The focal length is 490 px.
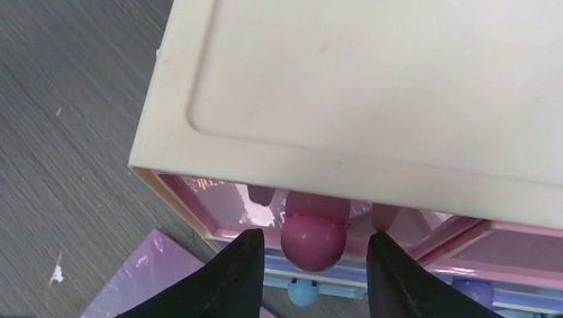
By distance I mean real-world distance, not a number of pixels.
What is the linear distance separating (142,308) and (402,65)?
76mm

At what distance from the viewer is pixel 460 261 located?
156 millimetres

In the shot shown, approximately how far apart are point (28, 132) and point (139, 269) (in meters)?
0.139

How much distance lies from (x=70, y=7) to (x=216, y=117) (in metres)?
0.356

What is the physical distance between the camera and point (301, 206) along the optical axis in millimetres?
126

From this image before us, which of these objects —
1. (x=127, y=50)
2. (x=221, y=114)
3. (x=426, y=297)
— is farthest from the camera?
(x=127, y=50)

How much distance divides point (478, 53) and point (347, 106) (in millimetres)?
35

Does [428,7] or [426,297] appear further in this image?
[428,7]

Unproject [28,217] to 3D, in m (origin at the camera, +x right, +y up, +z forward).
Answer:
(-0.175, -0.041, 0.352)

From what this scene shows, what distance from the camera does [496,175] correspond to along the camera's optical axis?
10.3 cm

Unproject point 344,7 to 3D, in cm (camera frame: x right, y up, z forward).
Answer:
(1.6, 3.7, 11.9)

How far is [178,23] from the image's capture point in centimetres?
11.8

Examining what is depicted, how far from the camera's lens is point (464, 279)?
6.51 inches

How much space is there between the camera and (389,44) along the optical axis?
0.115 metres

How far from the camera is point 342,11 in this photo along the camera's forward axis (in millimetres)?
119

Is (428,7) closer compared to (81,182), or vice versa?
(428,7)

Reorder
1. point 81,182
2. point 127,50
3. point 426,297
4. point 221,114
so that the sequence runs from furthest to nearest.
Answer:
1. point 127,50
2. point 81,182
3. point 221,114
4. point 426,297

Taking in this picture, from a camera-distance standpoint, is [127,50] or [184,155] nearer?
[184,155]

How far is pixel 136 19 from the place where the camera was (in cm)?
40.5

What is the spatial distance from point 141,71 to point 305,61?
0.300 m

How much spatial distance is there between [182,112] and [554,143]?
8.4 cm

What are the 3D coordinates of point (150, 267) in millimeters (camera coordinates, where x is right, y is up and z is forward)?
(-86, -72, 326)

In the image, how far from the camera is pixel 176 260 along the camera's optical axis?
1.074ft
